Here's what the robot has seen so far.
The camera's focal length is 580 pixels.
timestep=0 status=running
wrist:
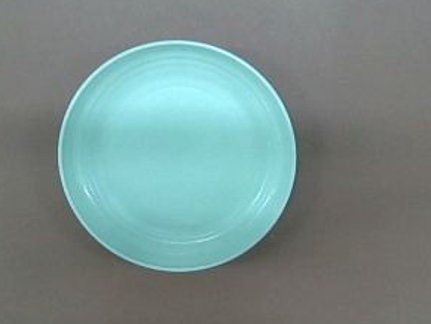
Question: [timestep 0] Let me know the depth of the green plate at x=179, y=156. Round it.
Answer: around 0.50 m

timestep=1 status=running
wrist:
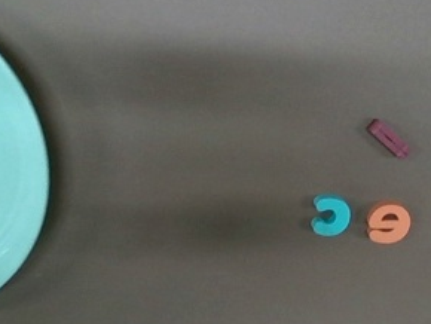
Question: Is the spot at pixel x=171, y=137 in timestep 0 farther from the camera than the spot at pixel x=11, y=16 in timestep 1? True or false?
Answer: true

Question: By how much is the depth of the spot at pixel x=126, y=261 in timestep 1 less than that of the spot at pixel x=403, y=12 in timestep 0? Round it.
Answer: 0.12 m

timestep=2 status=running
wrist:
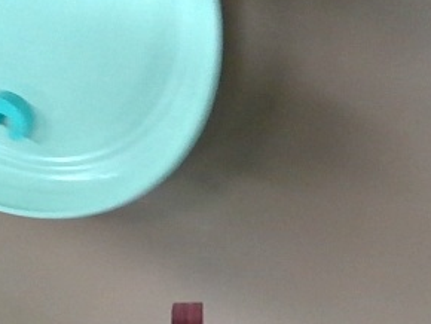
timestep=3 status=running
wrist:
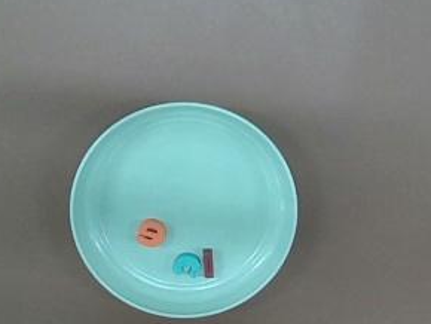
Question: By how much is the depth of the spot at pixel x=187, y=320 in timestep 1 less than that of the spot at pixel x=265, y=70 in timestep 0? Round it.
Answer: 0.12 m

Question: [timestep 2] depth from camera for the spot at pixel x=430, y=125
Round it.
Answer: around 0.24 m

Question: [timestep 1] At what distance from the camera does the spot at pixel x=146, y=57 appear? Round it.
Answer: around 0.32 m

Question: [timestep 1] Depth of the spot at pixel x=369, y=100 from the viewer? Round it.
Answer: around 0.33 m

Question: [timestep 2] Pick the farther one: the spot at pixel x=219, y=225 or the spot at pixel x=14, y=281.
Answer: the spot at pixel x=14, y=281

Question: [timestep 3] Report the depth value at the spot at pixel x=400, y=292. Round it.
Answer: around 0.55 m

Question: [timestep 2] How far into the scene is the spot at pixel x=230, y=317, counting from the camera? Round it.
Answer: around 0.33 m

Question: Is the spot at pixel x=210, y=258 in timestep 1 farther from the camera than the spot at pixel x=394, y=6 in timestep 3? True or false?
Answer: false

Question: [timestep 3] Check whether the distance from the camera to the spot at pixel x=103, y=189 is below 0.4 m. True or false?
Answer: false

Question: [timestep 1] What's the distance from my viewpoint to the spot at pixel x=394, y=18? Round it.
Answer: around 0.31 m

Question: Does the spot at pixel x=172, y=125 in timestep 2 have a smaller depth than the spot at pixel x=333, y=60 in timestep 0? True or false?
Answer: true

